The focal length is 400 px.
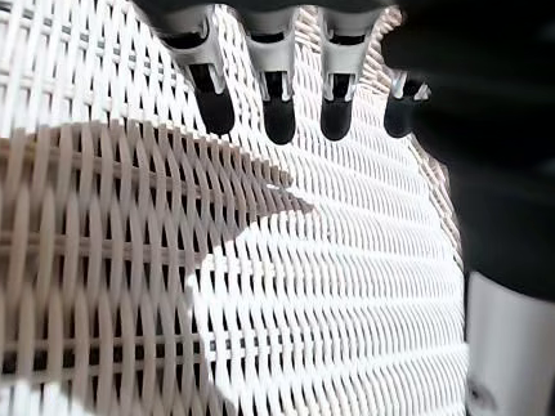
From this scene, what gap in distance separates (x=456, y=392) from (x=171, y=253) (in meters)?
0.18

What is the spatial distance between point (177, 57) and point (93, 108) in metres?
0.05

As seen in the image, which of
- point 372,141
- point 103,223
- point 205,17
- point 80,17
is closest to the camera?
point 205,17

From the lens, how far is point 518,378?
0.07m

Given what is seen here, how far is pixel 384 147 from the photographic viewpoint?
30.1 cm

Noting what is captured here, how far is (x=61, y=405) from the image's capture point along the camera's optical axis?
0.10m

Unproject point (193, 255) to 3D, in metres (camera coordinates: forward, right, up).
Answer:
(0.149, -0.031, -0.018)

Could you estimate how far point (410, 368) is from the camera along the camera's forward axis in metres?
0.20

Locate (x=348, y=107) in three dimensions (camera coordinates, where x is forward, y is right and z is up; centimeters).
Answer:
(15.7, 2.7, 3.8)

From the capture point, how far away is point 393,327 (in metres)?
0.21

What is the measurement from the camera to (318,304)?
181 millimetres

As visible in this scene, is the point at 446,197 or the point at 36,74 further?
the point at 446,197

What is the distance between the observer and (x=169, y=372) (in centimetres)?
12.3

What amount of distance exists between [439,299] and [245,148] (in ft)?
0.52

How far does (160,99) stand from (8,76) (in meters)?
0.05

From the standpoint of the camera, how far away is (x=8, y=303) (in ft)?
0.35

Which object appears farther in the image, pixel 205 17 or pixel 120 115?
pixel 120 115
